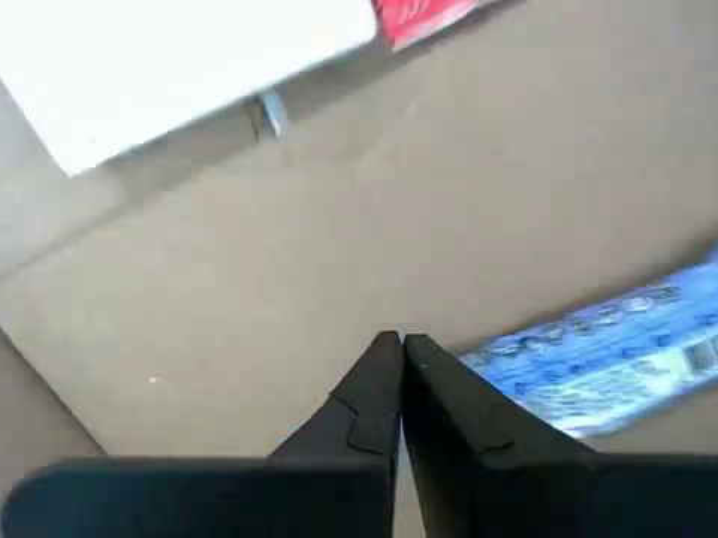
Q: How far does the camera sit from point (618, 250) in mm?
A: approx. 150 millimeters
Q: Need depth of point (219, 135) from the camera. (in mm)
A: approx. 141 millimeters
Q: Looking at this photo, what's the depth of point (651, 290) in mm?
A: approx. 154 millimeters
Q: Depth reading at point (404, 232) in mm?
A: approx. 150 millimeters
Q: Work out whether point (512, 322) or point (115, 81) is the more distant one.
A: point (512, 322)
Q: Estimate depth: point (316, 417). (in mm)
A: approx. 67 millimeters
